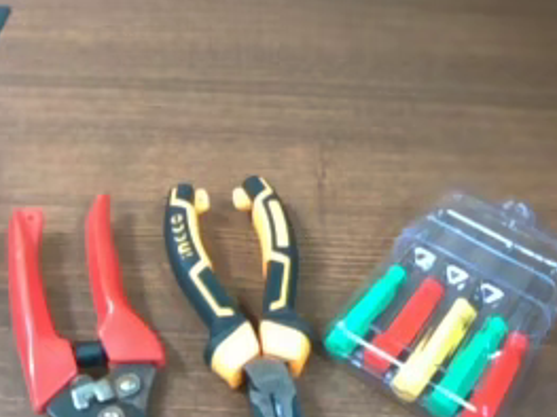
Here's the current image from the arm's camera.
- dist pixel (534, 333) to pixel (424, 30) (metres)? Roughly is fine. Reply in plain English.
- The estimated distance from pixel (424, 30) to pixel (534, 333) is 0.26 metres.
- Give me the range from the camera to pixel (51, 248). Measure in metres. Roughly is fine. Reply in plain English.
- Pixel (51, 248) is at a depth of 0.31 metres.
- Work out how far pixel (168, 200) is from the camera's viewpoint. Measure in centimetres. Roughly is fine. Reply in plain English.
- The range from the camera to pixel (168, 200) is 31 centimetres.
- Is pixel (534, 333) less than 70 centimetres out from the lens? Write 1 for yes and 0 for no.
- 1
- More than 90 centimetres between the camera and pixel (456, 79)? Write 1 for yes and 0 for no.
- 0
